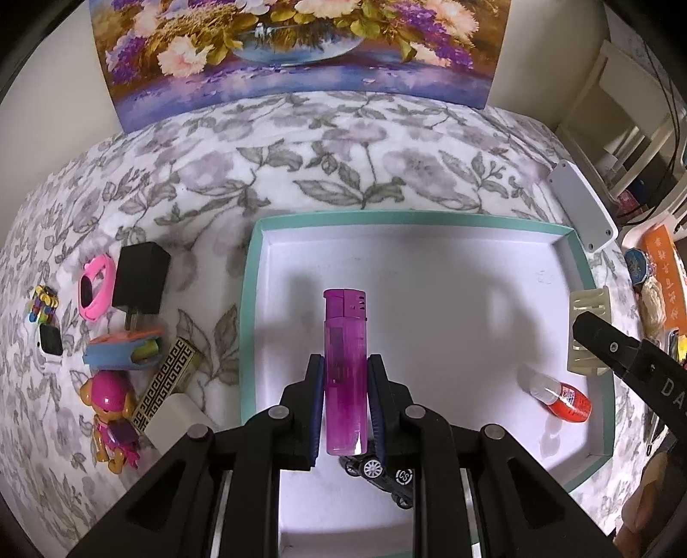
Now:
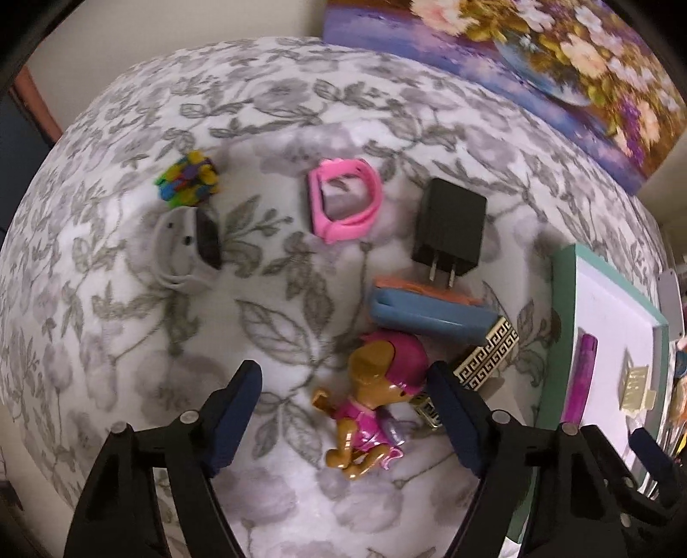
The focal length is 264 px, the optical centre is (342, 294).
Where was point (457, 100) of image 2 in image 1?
[204, 134]
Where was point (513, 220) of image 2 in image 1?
[212, 233]
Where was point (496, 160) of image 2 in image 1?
[213, 179]
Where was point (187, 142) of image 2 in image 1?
[47, 271]
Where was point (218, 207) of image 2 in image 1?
[58, 316]
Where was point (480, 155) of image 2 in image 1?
[197, 185]
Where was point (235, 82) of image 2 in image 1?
[69, 206]
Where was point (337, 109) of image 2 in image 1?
[108, 208]
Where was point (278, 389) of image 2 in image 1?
[90, 419]
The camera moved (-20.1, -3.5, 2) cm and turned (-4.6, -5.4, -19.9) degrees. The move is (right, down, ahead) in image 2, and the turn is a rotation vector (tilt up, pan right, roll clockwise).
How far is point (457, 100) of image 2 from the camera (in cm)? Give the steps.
In image 1: (204, 134)
Lens distortion: too large to triangulate
Depth ≈ 22.1 cm
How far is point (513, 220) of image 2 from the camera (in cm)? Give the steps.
In image 1: (212, 233)
Lens distortion: too large to triangulate
Depth ≈ 17.6 cm
